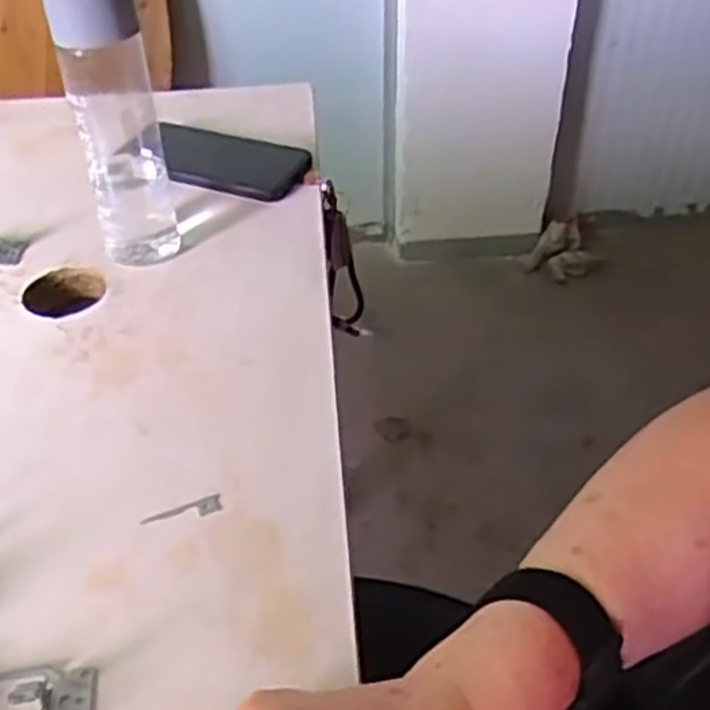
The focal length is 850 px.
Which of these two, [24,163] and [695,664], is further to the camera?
[24,163]

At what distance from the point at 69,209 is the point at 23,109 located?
7.30 inches

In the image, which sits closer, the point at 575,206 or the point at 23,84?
the point at 23,84

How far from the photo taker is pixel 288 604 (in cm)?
41.7

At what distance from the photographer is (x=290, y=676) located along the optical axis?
15.24 inches

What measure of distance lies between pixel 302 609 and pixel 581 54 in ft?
4.421

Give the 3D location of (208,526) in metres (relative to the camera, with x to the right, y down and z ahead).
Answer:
(-0.079, 0.092, 0.457)

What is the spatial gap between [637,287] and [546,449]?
1.476ft

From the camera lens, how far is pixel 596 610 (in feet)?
1.120

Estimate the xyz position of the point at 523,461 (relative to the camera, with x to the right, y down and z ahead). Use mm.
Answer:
(296, 187, 1498)

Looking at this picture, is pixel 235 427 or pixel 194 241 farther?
pixel 194 241

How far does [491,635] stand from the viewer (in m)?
0.331

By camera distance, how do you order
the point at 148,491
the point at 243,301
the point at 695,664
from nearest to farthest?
the point at 695,664 < the point at 148,491 < the point at 243,301

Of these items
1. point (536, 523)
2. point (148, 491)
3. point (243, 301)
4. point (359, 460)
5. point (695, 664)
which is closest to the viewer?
point (695, 664)

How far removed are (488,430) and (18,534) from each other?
43.96 inches

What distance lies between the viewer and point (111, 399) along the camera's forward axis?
1.738 feet

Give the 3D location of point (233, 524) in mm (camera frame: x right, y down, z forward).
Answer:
(-65, 92, 458)

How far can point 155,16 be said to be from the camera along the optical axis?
1546mm

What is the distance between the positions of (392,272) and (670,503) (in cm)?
141.3

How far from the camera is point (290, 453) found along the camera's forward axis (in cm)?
50.1

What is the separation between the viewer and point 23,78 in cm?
146.8

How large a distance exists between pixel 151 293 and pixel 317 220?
15.2 centimetres

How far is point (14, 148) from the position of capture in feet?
2.558
